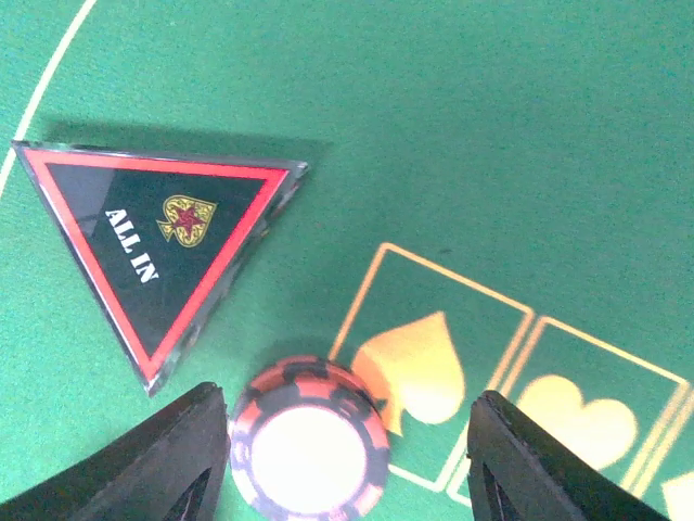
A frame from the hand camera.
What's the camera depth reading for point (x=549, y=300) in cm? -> 10.7
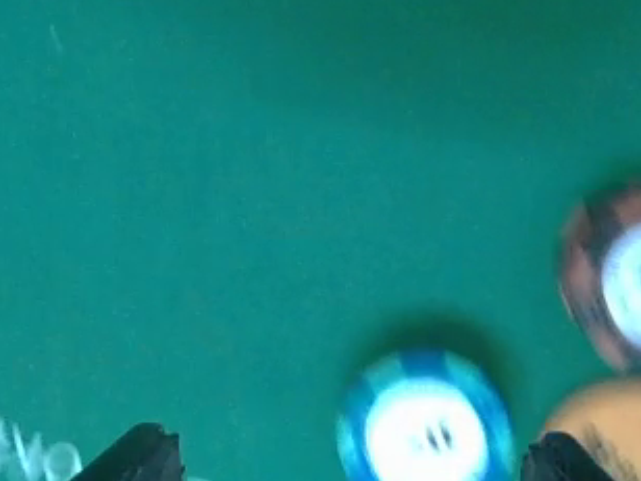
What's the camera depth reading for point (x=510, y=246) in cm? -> 19.3
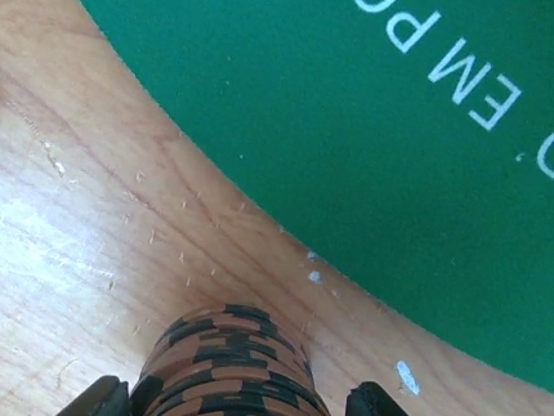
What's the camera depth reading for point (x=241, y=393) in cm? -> 8.1
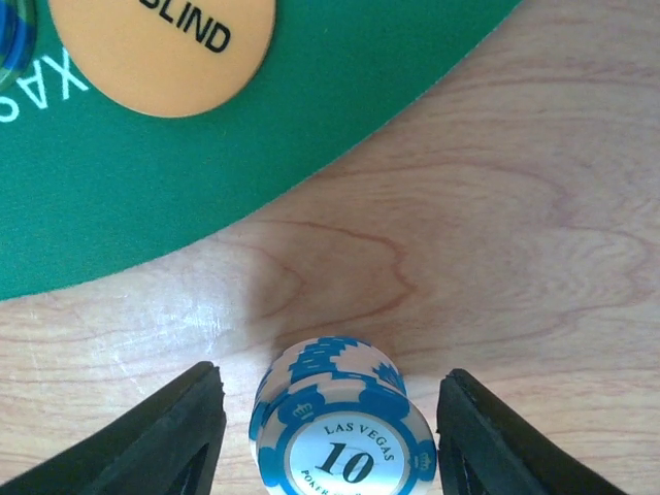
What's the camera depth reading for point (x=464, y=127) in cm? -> 9.4
